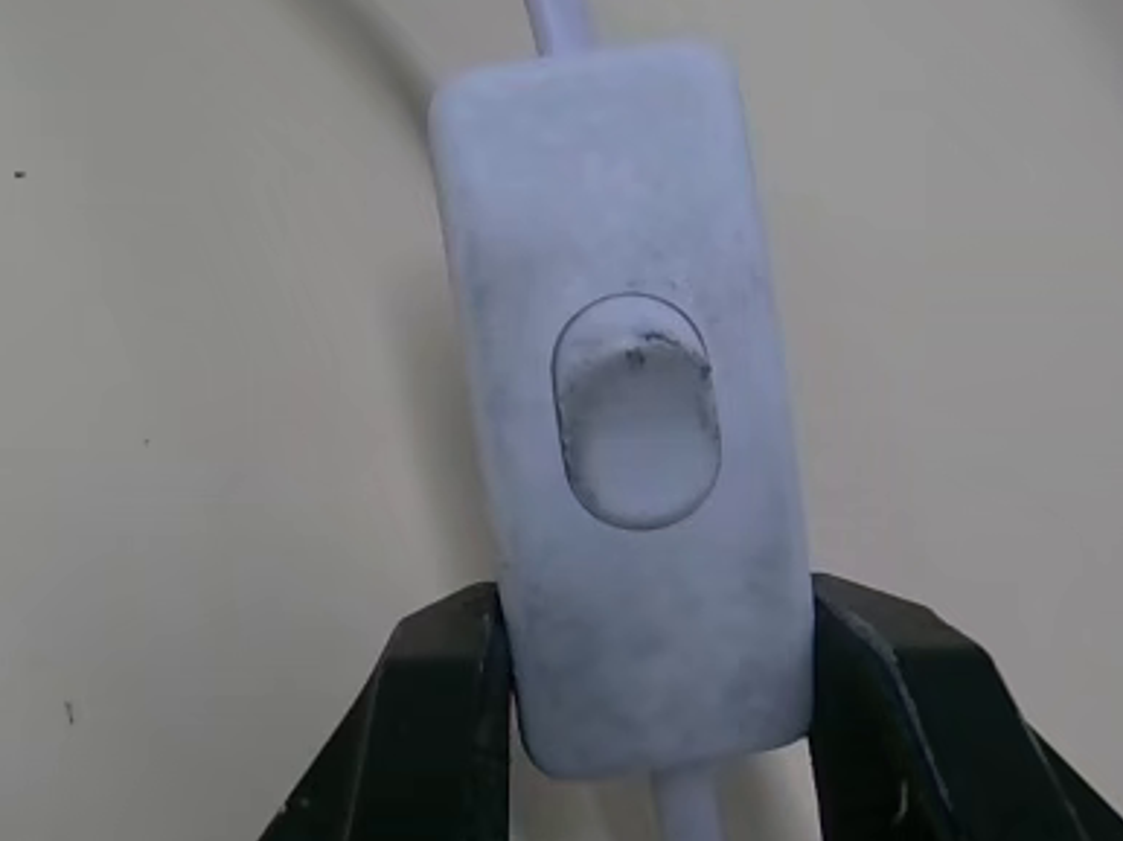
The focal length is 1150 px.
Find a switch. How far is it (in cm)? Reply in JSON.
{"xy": [615, 408], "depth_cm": 8.3}
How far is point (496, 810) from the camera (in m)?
0.07
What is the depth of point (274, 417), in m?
0.13
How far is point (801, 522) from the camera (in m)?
0.09
